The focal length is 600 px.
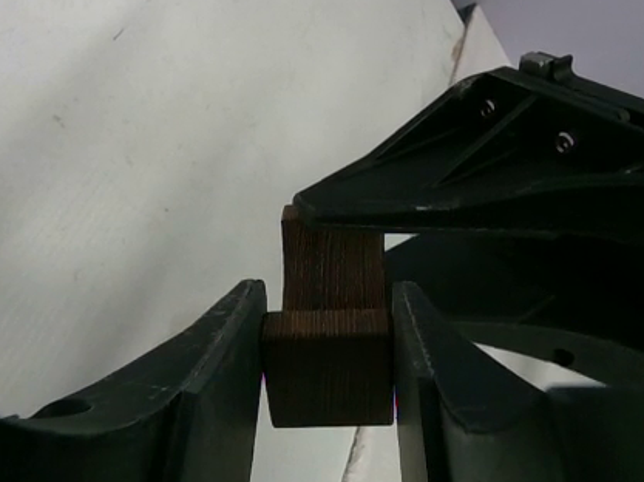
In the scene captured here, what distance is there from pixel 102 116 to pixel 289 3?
0.202m

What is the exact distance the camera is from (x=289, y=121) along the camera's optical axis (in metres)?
0.433

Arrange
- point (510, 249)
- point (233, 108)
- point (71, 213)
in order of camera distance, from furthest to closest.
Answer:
point (233, 108)
point (71, 213)
point (510, 249)

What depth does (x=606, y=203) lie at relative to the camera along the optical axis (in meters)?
0.162

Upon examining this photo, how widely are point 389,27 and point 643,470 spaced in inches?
23.15

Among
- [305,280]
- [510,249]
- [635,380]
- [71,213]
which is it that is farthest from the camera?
[71,213]

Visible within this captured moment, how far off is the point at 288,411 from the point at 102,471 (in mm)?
91

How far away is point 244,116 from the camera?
399 mm

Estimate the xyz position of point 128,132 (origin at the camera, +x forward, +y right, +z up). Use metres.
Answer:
(0.330, -0.104, 0.059)

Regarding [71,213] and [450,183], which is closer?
[450,183]

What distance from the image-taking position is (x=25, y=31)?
29.5cm

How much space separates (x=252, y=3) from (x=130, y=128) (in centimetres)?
15.2

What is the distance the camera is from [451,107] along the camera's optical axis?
0.668 feet

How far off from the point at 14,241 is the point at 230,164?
0.143 metres

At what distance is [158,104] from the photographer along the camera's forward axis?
34.8cm

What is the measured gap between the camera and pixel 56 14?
308 millimetres

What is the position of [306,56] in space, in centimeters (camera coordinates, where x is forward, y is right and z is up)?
(46.2, -1.2, 14.2)

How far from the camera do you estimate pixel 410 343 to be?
104 mm

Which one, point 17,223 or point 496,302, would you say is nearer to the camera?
point 496,302

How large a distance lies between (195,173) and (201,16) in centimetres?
10.7

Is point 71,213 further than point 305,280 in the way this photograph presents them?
Yes

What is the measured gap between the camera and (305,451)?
1.256 feet

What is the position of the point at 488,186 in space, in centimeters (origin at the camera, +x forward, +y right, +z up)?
(17.7, 5.0, 1.6)
